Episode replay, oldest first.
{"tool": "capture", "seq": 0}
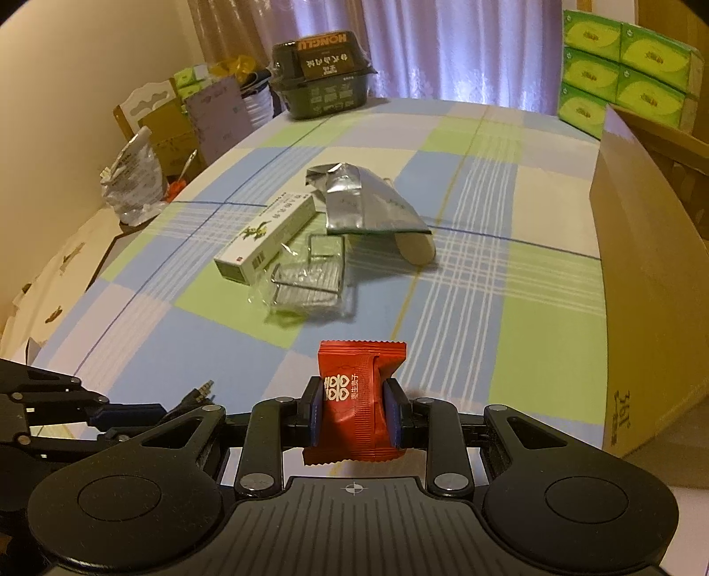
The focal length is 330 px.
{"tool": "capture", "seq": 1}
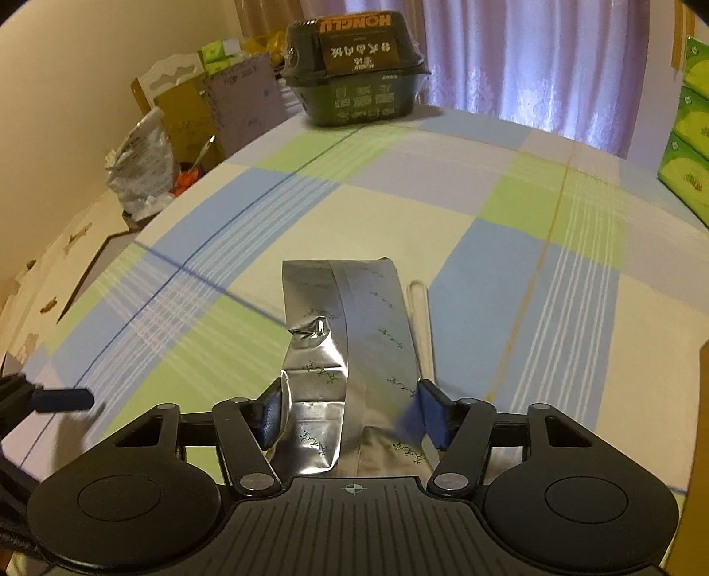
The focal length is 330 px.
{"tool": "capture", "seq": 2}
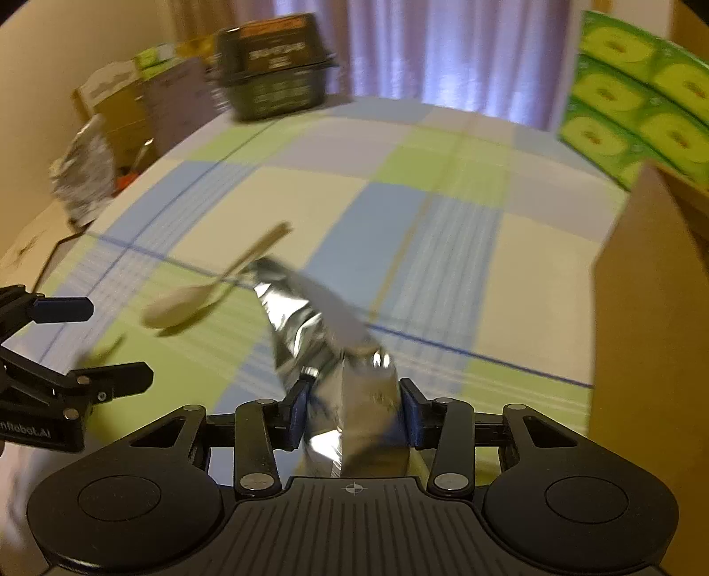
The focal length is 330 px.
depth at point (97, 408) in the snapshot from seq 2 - 19.5 cm
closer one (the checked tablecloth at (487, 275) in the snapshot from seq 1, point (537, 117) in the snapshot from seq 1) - the checked tablecloth at (487, 275) in the snapshot from seq 1
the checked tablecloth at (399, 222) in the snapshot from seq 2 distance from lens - 29.7 cm
